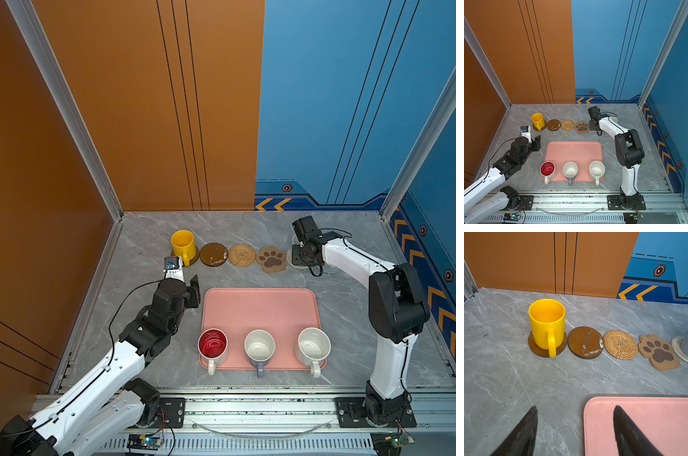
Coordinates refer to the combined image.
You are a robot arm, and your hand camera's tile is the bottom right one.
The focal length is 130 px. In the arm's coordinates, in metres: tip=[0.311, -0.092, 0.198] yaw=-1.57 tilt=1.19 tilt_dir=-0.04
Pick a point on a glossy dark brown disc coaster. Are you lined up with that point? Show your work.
Glossy dark brown disc coaster: at (536, 350)
Where the gripper would land if lowered straight down: (562, 441)
Offset right in the picture ≈ -0.080 m
Offset up in the picture ≈ 0.180 m
Picture right, in the arm's axes = (cos(yaw), sin(yaw)) = (cos(-1.57), sin(-1.57)) = (0.001, -1.000)
Picture up, in the arm's axes = (-sin(yaw), cos(yaw)) = (1.000, 0.001)
Move = offset right × picture right + offset up × picture up = -0.080 × (0.001, -1.000) + 0.180 × (1.000, 0.001) = (0.180, 0.080) m
New position = tip + move = (0.311, -0.092) + (0.180, 0.080) = (0.491, -0.012) m
Distance to move = √(0.180² + 0.080²) = 0.197 m
Lined up (within 0.02 m)? 0.197 ≥ 0.02, so no
